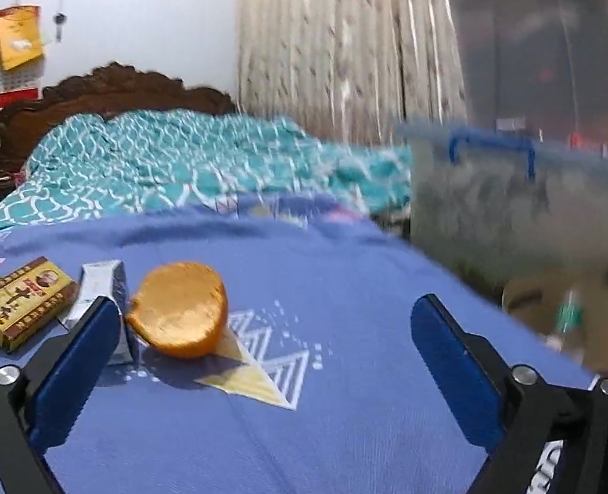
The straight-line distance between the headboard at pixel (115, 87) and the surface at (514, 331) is 243 cm.
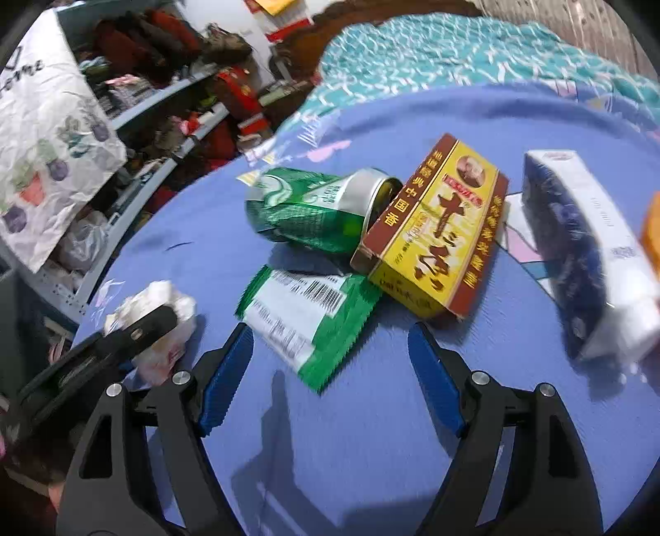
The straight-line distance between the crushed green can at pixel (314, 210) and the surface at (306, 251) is 7 cm.
